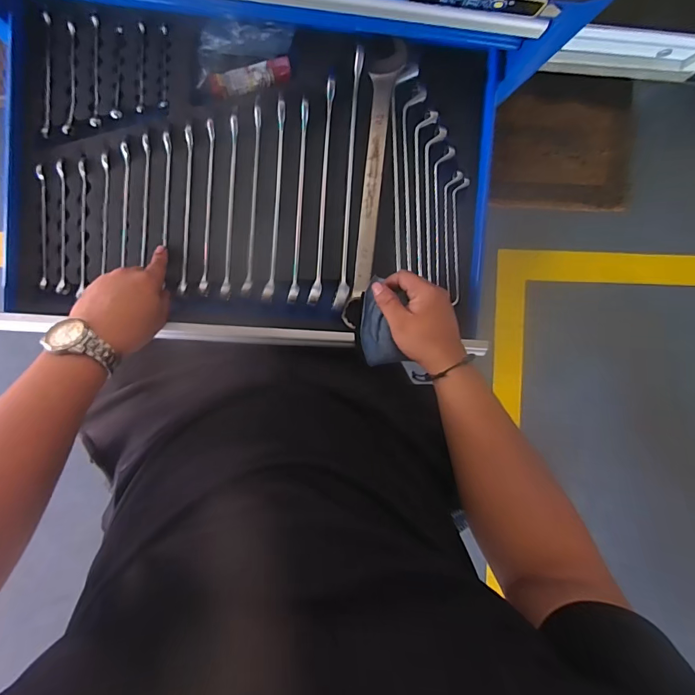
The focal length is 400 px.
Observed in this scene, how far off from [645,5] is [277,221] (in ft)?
6.879

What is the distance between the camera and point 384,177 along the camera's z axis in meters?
0.499

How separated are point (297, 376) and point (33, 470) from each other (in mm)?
265

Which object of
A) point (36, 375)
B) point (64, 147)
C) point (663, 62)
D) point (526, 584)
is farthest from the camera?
point (663, 62)

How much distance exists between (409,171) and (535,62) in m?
0.193

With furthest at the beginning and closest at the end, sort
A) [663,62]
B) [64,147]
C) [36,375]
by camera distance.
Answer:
[663,62], [64,147], [36,375]

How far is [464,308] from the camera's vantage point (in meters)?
0.557

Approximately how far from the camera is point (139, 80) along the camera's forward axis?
17.98 inches

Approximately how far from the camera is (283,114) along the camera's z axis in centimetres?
47.2

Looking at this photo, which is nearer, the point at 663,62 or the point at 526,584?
the point at 526,584

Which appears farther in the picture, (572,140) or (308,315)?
(572,140)

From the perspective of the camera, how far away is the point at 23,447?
1.098 ft

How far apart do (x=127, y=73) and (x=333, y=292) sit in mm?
368

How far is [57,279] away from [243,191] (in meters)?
0.256

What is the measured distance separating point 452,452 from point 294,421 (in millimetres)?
192

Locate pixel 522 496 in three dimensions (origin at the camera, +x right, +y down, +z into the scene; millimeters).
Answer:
(167, 139, 409)

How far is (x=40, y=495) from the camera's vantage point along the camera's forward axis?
14.02 inches

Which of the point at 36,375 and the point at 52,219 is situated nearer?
the point at 36,375

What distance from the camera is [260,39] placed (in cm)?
43.7

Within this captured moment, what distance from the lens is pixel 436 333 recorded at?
0.442 meters

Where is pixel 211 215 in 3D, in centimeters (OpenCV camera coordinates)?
(-17.4, -17.1, 48.9)

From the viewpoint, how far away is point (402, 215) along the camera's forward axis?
52.1cm

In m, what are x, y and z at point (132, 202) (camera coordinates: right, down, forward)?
(-0.268, -0.184, 0.473)
